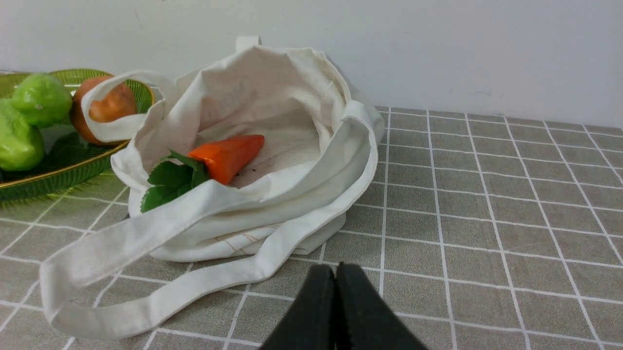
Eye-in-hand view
Which sits closer to the camera, point (102, 310) or point (467, 117), in this frame? Reply in plain English. Point (102, 310) is in front.
What's the depth of point (146, 309) in this frame? Reply in plain English. Point (146, 309) sits about 28.0 cm away.
What's farther from the viewpoint: point (69, 182) or point (302, 19)? Reply in plain English. Point (302, 19) sits farther back.
From the camera's viewpoint, is point (2, 138) closer in than point (371, 40)? (yes/no) yes
How long would a straight line from point (146, 309) to point (102, 310) be? Reply in plain English. It comes to 2.5 cm.
What is the direct line distance between point (2, 138) and point (69, 182)? Reply in plain English. Around 6.2 cm, point to point.
